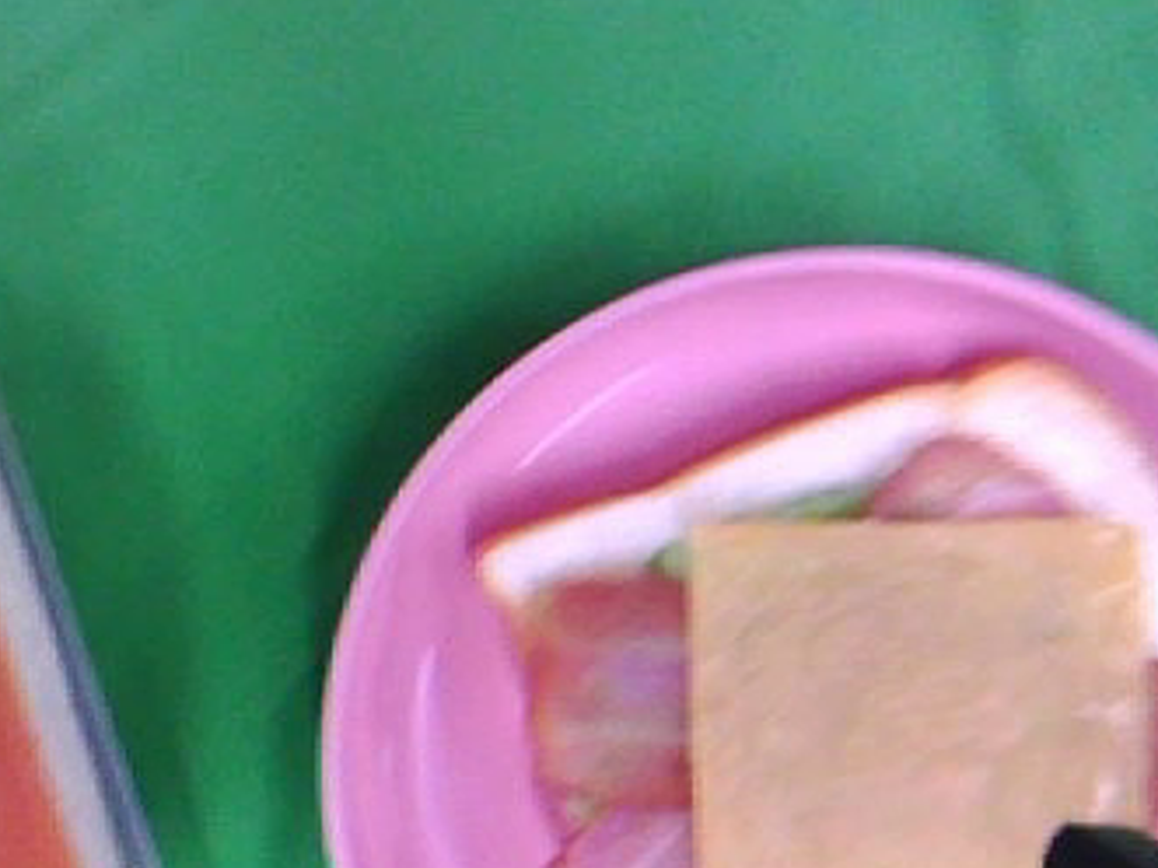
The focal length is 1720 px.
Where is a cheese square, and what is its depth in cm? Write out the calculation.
Position in the image: (921, 694)
Edges: (694, 730), (1153, 724)
Span in the image = √((1153 - 694)² + (730 - 724)²) = 459 px
Actual span ≈ 8.8 cm
Depth = focal length · actual span / span in the image = 1720 · 8.8 / 459 = 33.0 cm
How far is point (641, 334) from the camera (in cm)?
34.1
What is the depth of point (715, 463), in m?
0.34
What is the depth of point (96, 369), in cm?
35.9
